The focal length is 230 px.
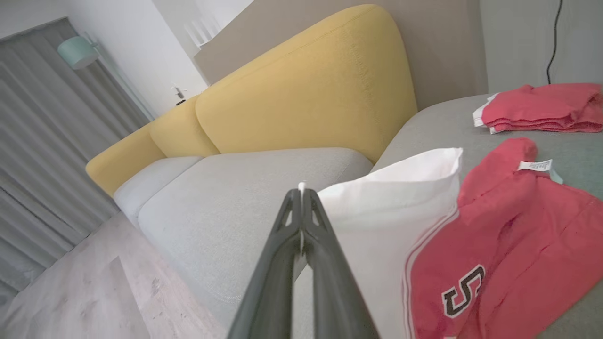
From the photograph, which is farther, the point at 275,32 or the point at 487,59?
the point at 275,32

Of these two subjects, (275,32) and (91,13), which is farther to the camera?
(91,13)

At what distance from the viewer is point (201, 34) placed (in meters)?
1.484

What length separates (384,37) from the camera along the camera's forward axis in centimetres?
63.6

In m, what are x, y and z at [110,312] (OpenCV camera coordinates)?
(-1.015, 0.709, 1.162)

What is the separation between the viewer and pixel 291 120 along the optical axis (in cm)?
84.5

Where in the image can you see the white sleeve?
(390, 197)

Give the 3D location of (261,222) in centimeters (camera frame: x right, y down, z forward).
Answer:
(-9.6, 10.5, 55.4)

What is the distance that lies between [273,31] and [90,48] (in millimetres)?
2325

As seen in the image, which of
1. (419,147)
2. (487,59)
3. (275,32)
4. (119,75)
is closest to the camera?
(419,147)

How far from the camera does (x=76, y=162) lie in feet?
8.141

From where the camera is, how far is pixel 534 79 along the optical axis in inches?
31.50

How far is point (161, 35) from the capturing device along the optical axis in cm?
150.8

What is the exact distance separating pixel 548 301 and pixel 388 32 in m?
0.712

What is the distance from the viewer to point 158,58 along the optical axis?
1735 millimetres

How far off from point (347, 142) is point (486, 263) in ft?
1.832

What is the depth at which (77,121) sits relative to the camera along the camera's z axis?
246.7 cm

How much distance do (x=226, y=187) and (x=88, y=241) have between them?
103.93 inches
